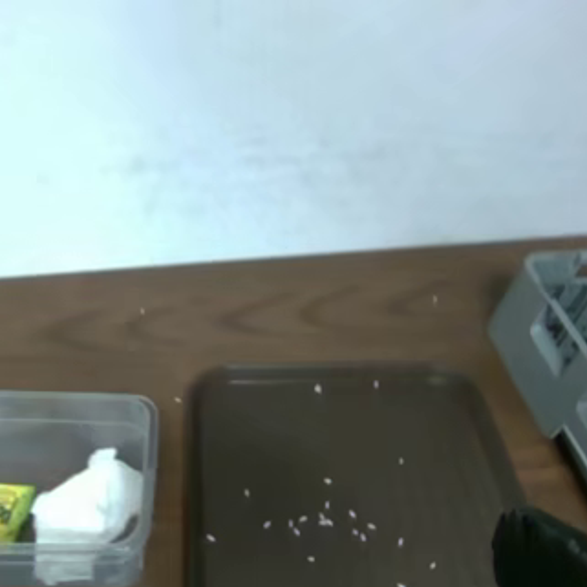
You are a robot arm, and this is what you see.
[INFO] fingertips to the white tissue: 43cm
